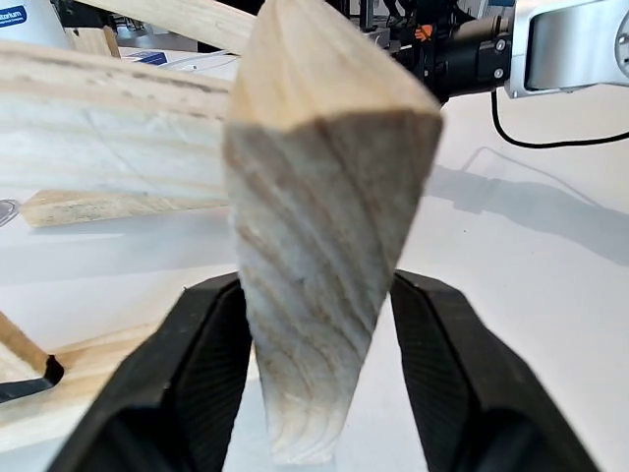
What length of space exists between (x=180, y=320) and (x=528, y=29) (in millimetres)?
293

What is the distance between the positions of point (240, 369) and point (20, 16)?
0.53 meters

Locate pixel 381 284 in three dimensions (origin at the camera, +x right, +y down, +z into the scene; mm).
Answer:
(14, 6, 66)

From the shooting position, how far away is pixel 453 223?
0.804 feet

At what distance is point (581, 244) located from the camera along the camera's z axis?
0.22 m

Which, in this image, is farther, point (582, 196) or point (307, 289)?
point (582, 196)

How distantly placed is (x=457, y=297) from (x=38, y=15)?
56.5cm

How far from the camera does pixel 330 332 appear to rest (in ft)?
0.23

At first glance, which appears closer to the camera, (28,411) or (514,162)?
(28,411)

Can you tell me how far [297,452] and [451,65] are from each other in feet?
0.96

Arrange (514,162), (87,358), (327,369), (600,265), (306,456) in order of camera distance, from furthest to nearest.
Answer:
(514,162) > (600,265) > (87,358) > (306,456) > (327,369)

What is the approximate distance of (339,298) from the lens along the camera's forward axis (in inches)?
2.60

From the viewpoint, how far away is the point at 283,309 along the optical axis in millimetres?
66

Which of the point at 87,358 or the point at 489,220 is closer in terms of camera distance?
the point at 87,358

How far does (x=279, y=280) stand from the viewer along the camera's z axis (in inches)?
2.45

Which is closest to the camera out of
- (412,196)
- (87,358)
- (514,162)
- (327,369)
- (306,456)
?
(412,196)

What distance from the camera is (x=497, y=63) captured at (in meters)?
0.24

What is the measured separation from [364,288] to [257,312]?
0.03 m

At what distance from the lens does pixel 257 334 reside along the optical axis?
7.2 cm

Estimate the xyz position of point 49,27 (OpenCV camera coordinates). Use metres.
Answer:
(-0.345, -0.292, 0.367)

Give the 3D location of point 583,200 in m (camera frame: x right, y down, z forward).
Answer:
(0.228, -0.049, 0.258)

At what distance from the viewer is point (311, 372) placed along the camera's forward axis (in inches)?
3.17

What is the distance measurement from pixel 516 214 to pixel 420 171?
0.24m
